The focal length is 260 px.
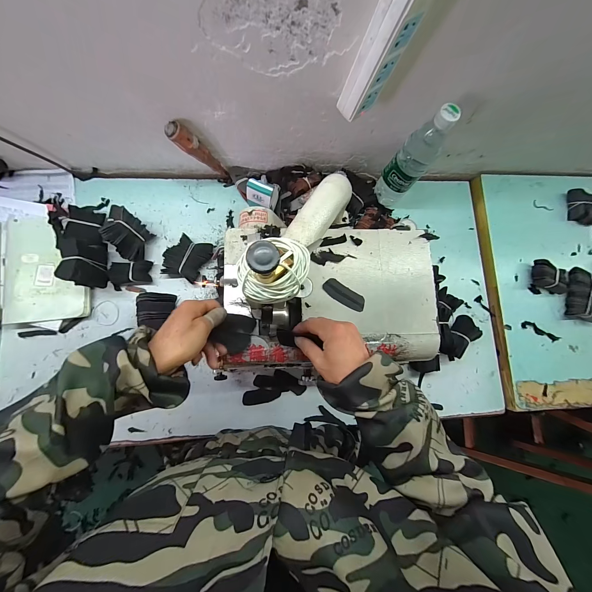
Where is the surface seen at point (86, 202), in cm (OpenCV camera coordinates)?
(-43.9, -19.5, 54.0)

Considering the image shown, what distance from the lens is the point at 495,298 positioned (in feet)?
1.92

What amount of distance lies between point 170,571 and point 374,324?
0.34 metres

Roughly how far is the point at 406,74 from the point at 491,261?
17.25 inches

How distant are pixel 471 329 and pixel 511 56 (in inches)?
17.65

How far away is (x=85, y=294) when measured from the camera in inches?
19.78

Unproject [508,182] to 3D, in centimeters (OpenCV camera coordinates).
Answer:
(51.8, -27.7, 62.6)

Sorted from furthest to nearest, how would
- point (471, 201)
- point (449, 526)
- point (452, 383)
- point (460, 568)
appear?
point (471, 201)
point (452, 383)
point (449, 526)
point (460, 568)

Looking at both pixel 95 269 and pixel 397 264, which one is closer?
pixel 397 264

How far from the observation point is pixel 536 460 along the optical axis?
115.2cm

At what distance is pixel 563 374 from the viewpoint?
55.8 cm

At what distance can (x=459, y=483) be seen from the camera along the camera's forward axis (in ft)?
0.92

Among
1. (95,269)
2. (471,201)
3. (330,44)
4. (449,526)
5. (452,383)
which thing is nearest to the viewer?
(449,526)

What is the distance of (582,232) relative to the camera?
2.046ft

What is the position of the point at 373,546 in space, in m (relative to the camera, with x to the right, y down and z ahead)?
(0.062, 0.200, 0.205)

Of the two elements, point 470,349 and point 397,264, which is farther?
point 470,349

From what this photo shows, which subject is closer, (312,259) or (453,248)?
(312,259)

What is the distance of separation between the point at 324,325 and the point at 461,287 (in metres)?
0.44

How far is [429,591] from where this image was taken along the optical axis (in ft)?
0.66

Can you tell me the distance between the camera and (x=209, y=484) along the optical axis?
0.800 ft

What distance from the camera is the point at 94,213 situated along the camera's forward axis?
1.720 ft

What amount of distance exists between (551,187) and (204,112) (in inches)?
31.41

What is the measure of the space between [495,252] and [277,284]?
613 millimetres
